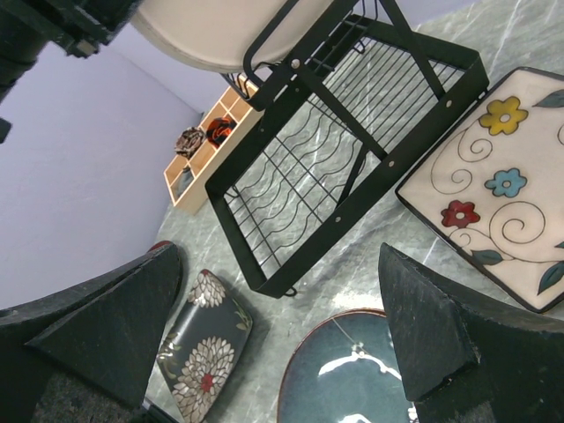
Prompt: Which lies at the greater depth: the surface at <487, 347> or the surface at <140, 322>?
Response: The surface at <140, 322>.

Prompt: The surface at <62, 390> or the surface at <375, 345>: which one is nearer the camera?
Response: The surface at <62, 390>.

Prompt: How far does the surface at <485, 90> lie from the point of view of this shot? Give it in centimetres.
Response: About 42.5 centimeters.

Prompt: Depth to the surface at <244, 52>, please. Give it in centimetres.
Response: About 30.2 centimeters.

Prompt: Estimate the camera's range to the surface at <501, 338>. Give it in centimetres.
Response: About 6.0 centimeters.

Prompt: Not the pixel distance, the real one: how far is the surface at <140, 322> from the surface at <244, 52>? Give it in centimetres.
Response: About 25.9 centimeters.

